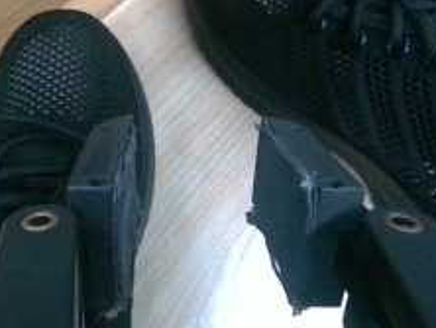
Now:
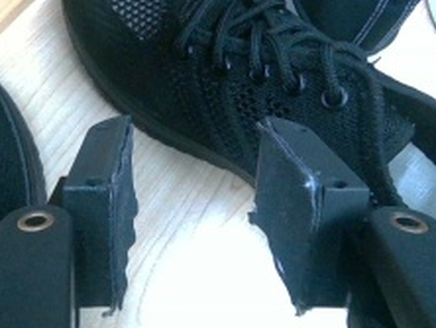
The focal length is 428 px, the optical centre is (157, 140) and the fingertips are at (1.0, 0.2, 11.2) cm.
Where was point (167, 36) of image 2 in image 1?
[300, 9]
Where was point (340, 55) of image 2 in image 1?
out of view
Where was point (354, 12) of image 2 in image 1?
out of view
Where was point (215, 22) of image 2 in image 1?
out of view
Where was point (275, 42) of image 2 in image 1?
[422, 16]
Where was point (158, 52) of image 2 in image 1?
[286, 25]
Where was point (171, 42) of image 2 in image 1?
[306, 14]
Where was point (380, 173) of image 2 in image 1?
out of view
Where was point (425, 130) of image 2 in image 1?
out of view
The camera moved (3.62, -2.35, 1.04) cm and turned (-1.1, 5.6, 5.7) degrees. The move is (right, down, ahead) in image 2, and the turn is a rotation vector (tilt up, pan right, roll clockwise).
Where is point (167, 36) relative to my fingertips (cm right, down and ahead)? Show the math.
Match in image 1: (300, 9)
Lens distortion: small
Corrected for the turn = (300, 9) rotated by (1.1, -5.6, -5.7) degrees = (242, -8)
Parallax in x = 242 - 167 = 75 px
Pixels from centre = 242 - 157 = 85 px
Depth = (focal length × move right - pixels from centre × move ahead) / parallax = (428 × 3.62 - 85 × 1.04) / 75 = (1549.36 - 88.4) / 75 = 1460.96 / 75 = 19.5 cm
Right of the camera = (x - centre x) × depth / focal length = (167 - 157) × 19.5 / 428 = 0.5 cm
Down from the camera = (y - centre y) × depth / focal length = (36 - 140) × 19.5 / 428 = -4.7 cm
Offset = (right, down, depth) - fingertips = (0.5, -4.7, 19.5) - (1.0, 0.2, 11.2) = (-0.5, -4.9, 8.3) cm
Between the fingers? no
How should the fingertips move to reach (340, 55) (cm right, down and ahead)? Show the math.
Match in image 1: out of view, so can't triangulate
Estimated depth ≈ 14.9 cm
Right of the camera = (x - centre x) × depth / focal length = (340 - 157) × 14.9 / 428 = 6.4 cm
Down from the camera = (y - centre y) × depth / focal length = (55 - 140) × 14.9 / 428 = -3.0 cm
Offset = (right, down, depth) - fingertips = (6.4, -3.0, 14.9) - (1.0, 0.2, 11.2) = (5.4, -3.2, 3.7) cm
Between the fingers? no
